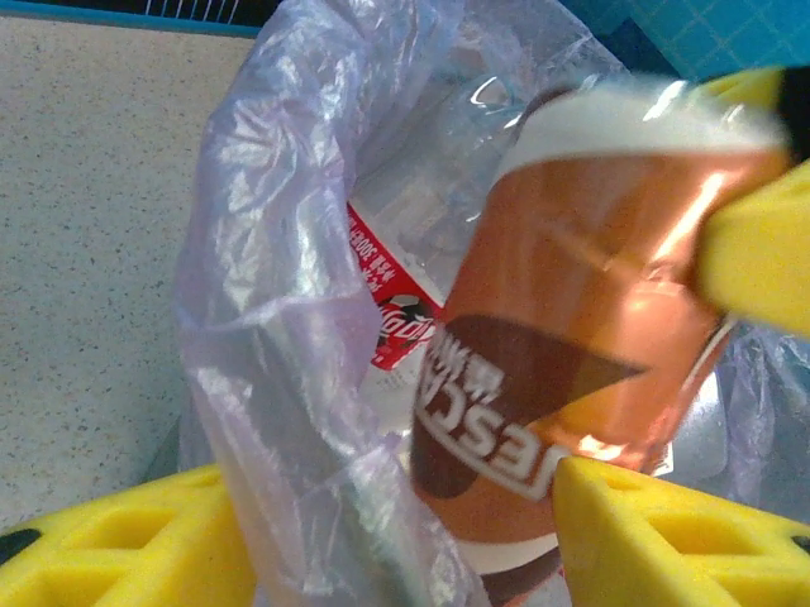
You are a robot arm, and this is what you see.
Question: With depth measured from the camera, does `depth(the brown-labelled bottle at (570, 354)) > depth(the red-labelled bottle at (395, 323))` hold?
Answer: no

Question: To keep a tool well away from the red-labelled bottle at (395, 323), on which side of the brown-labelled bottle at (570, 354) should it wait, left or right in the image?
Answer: right

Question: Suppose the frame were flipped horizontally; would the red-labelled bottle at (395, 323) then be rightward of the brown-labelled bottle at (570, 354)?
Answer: yes

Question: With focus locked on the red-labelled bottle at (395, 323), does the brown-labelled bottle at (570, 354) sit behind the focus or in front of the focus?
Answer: in front of the focus

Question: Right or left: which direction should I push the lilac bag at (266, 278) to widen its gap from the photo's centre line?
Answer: left

